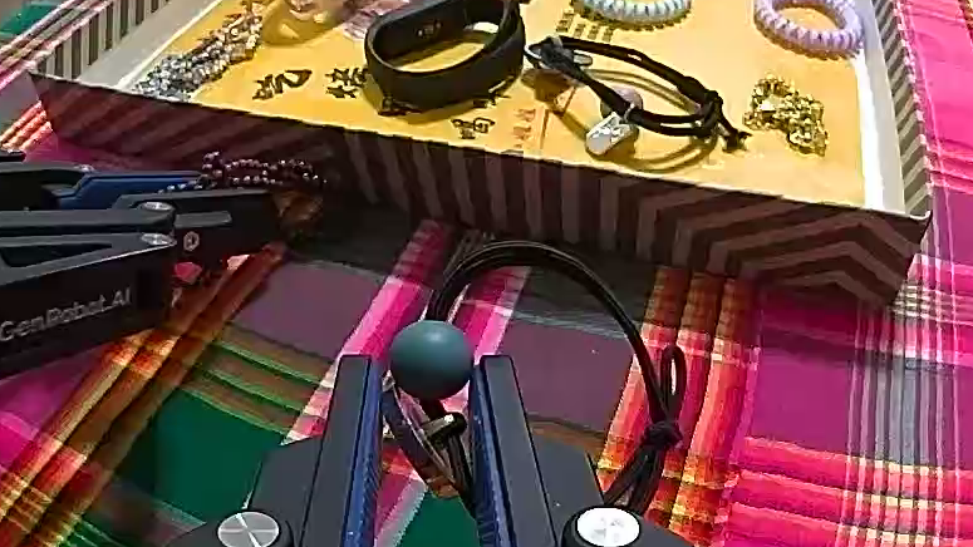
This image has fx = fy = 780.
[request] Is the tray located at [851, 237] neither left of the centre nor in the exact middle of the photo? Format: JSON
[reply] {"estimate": "yes"}
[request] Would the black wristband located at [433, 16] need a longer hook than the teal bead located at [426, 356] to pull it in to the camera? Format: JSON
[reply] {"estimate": "yes"}
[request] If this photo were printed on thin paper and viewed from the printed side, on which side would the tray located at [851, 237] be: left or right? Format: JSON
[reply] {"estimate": "right"}
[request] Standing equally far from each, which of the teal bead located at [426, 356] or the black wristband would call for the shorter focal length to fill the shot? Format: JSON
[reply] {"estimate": "the black wristband"}
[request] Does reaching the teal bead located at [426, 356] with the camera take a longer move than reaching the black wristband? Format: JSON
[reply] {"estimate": "no"}
